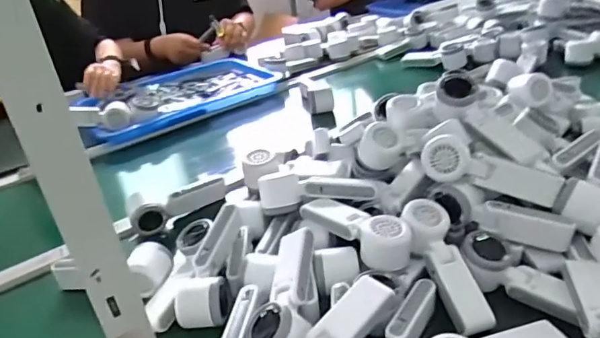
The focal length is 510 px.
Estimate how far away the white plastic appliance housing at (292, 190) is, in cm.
72.3
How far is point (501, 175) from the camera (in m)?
0.622
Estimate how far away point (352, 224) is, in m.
0.634
